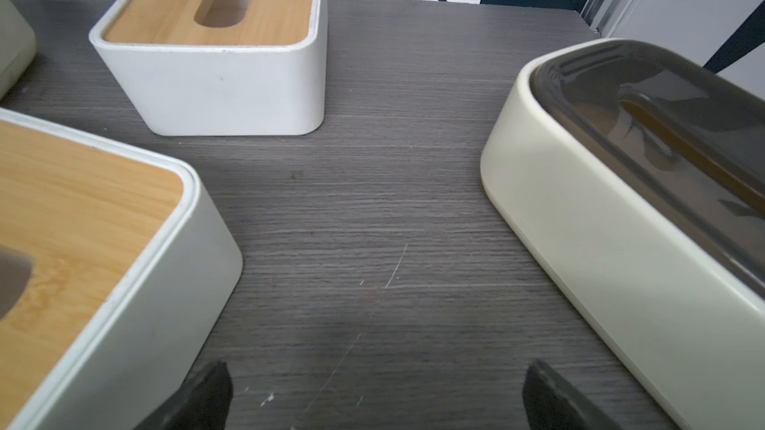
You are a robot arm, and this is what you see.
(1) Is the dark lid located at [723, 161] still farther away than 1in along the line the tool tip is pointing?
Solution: Yep
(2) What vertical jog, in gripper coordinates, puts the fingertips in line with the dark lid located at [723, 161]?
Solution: 44mm up
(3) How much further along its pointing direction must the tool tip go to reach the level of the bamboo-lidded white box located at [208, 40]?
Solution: About 127mm
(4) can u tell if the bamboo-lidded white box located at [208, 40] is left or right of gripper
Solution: Left
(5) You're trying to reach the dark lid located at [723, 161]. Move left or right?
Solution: Right
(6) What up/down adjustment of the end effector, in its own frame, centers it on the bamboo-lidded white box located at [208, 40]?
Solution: 87mm up
